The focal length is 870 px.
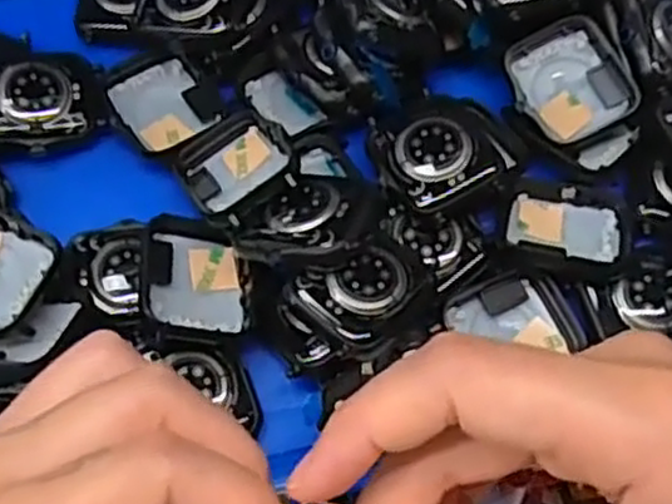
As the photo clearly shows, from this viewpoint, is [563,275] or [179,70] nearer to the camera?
[563,275]

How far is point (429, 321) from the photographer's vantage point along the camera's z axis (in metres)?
0.275

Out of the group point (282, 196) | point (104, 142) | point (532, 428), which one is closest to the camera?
point (532, 428)

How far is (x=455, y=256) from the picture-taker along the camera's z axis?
0.287 meters

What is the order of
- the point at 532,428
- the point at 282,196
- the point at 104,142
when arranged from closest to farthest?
the point at 532,428 < the point at 282,196 < the point at 104,142

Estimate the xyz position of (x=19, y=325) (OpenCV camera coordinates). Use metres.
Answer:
(-0.091, 0.021, 0.248)

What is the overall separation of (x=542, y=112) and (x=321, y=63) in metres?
0.080

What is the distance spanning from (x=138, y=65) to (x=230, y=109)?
0.038 m

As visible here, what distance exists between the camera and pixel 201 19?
305 mm

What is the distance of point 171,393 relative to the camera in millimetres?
186

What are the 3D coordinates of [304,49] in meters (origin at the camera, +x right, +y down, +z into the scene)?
(-0.011, -0.071, 0.306)

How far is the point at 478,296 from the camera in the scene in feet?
0.934

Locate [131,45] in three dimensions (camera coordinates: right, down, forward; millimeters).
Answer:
(-78, -78, 327)

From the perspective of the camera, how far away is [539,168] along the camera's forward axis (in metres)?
0.307

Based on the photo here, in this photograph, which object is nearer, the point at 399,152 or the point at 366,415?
the point at 366,415

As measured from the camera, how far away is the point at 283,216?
0.900 ft

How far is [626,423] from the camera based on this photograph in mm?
163

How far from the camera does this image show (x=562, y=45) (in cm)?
31.7

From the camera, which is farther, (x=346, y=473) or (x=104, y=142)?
(x=104, y=142)

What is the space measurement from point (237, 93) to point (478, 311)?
0.114 metres

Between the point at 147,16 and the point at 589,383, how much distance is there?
0.213m

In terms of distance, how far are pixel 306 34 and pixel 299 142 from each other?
4.0cm

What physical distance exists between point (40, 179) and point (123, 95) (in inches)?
1.73
